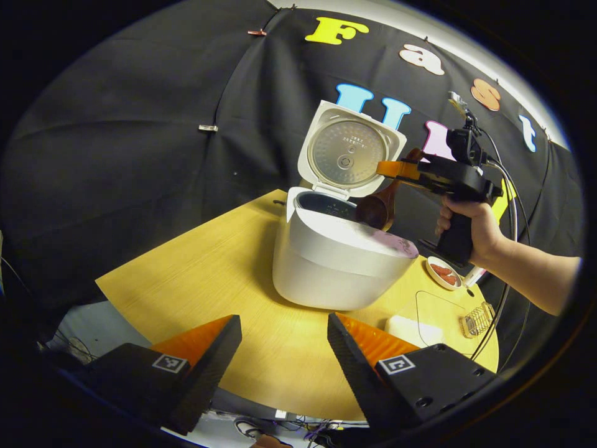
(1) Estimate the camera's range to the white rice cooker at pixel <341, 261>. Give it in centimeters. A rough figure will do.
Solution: About 27 centimeters
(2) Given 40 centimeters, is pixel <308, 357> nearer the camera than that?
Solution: Yes
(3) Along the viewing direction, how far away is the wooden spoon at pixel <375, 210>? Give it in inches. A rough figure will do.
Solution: About 13 inches
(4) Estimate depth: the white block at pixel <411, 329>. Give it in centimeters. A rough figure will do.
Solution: About 33 centimeters
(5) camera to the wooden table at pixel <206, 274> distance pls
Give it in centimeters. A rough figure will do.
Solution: About 32 centimeters
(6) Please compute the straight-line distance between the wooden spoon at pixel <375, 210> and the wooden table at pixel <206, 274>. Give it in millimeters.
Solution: About 330 millimeters
